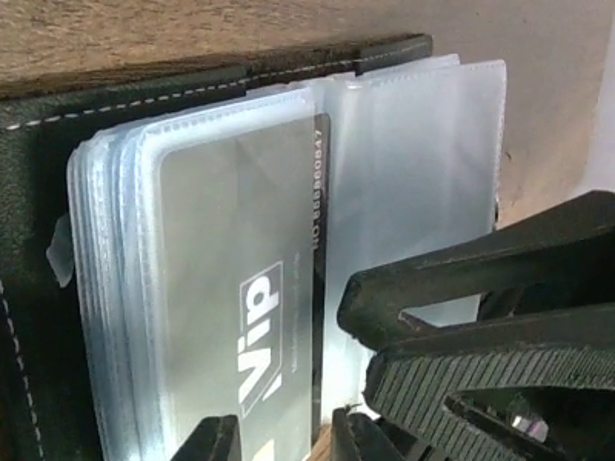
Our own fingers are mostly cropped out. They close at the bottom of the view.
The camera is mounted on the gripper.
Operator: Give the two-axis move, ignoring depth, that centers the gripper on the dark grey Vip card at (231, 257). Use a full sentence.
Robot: The gripper is lined up with the dark grey Vip card at (231, 257) once it moves 1.0 cm to the left and 2.2 cm up.
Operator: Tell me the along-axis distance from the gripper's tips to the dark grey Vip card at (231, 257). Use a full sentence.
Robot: The gripper's remaining advance to be level with the dark grey Vip card at (231, 257) is 2.5 cm.
